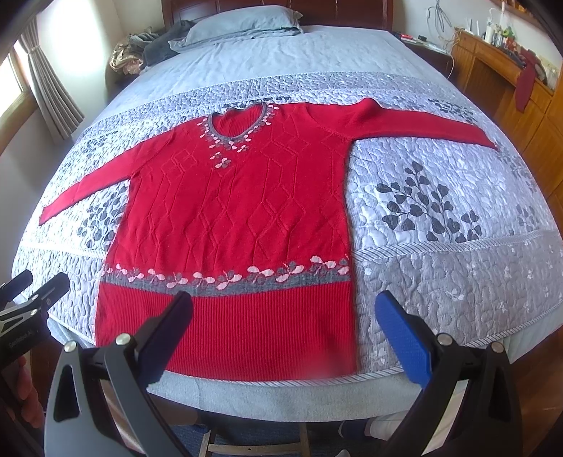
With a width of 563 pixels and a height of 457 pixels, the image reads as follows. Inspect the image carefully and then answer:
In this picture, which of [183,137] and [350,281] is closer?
[350,281]

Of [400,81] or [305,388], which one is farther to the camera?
[400,81]

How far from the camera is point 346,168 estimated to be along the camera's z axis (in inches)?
13.26

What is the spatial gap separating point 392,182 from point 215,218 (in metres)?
0.276

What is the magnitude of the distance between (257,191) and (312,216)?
0.097 metres

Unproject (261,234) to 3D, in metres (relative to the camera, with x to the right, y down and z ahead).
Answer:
(-0.026, 0.008, 0.289)

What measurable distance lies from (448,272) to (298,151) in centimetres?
31.0

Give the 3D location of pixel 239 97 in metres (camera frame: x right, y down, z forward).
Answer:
(-0.121, -0.375, 0.545)

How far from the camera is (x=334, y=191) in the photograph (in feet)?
1.032

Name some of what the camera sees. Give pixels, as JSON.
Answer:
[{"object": "dark red cloth", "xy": [526, 86]}]

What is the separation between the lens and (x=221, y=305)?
0.245 metres

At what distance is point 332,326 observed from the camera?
0.726 feet

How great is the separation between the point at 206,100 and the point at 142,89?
21.44 inches

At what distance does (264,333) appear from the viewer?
0.226 m

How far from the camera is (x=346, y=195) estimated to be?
308 millimetres

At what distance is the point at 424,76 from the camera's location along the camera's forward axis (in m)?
0.557

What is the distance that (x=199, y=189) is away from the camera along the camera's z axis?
35.3 centimetres

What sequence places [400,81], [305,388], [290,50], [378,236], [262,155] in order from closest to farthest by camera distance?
1. [305,388]
2. [378,236]
3. [262,155]
4. [400,81]
5. [290,50]
